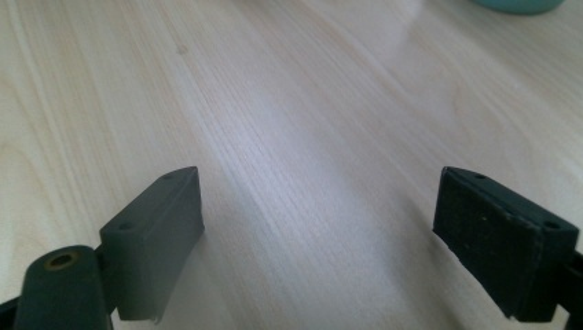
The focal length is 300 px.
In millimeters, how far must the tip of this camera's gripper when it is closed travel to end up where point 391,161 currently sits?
33

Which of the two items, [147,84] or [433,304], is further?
[147,84]

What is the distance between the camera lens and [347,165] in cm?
11.8

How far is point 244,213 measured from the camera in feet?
0.354

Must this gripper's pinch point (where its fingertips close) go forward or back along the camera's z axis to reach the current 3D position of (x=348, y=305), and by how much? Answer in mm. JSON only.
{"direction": "back", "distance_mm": 18}

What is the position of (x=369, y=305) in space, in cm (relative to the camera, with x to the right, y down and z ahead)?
(2.5, 4.5, 9.5)

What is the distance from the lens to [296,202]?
0.110 m

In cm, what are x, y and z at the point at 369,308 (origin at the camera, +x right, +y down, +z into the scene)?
(2.5, 4.6, 9.4)

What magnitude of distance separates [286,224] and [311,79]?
0.070 m

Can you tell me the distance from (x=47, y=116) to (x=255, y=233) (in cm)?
10.3

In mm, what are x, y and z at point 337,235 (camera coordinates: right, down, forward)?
(16, 25, 105)

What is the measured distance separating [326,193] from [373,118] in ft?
0.136

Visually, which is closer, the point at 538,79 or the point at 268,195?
the point at 268,195

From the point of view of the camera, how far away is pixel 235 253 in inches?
3.99

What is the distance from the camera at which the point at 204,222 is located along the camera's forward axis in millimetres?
106

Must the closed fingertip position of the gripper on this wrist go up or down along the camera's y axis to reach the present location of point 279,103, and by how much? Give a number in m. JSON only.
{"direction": "up", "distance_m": 0.033}

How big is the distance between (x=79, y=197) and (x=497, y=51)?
0.658ft

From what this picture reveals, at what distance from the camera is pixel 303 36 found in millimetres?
153

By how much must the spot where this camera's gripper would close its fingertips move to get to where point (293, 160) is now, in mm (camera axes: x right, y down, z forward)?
(-8, -8, 6)

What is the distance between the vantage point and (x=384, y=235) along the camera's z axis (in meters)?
0.105

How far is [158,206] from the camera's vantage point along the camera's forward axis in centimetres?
6.8

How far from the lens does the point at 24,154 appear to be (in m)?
0.116

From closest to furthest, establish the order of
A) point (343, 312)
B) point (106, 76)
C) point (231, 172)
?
point (343, 312), point (231, 172), point (106, 76)

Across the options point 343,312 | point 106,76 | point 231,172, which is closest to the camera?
point 343,312

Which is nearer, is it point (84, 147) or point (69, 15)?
point (84, 147)

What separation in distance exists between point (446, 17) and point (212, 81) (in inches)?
5.19

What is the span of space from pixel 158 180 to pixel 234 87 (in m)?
0.068
